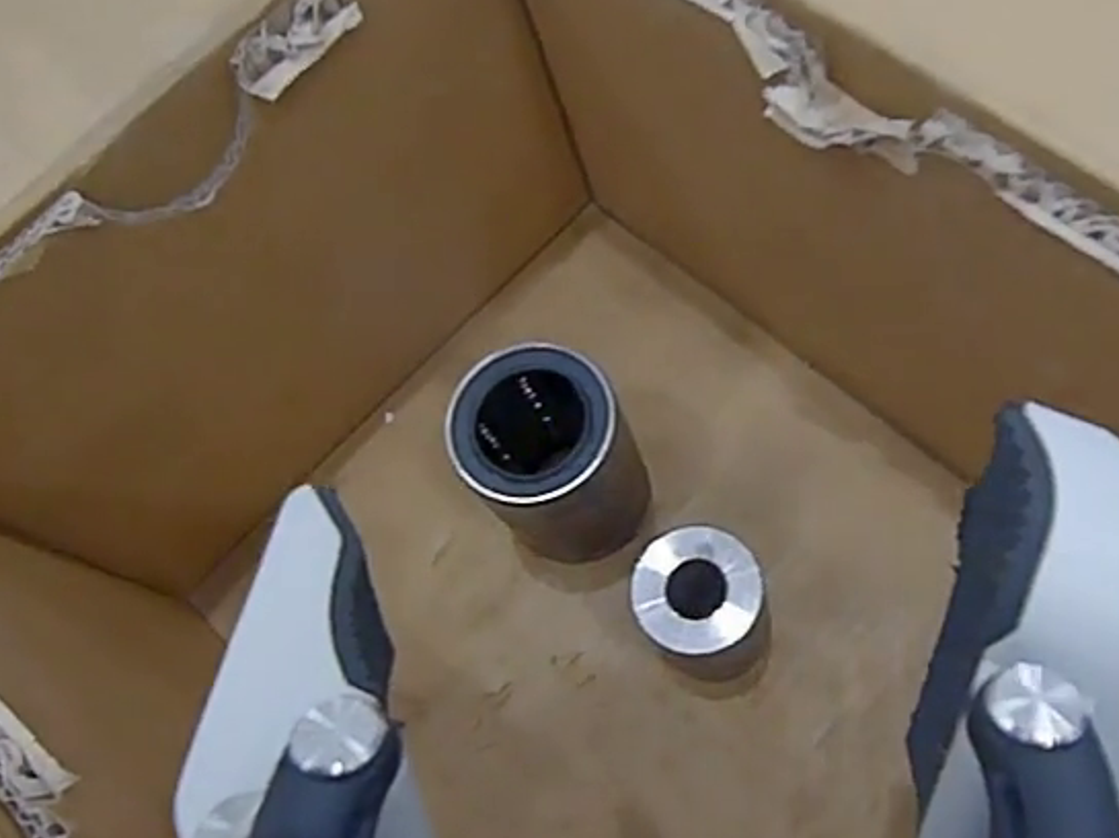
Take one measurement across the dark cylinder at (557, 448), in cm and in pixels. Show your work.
Real size ≈ 4.6 cm
Edges: (496, 508), (612, 395)
Size in pixels = sqrt((612 - 496)^2 + (508 - 395)^2) = 162 px
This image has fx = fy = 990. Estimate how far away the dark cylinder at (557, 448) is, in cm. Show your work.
Depth = focal length * real size / size in pixels = 990 * 4.6 / 162 = 28.1 cm
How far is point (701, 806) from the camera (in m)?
0.307
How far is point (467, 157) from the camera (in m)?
0.322
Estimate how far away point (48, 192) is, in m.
0.225
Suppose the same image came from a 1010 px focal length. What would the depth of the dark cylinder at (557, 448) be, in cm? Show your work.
Depth = focal length * real size / size in pixels = 1010 * 4.6 / 162 = 28.7 cm
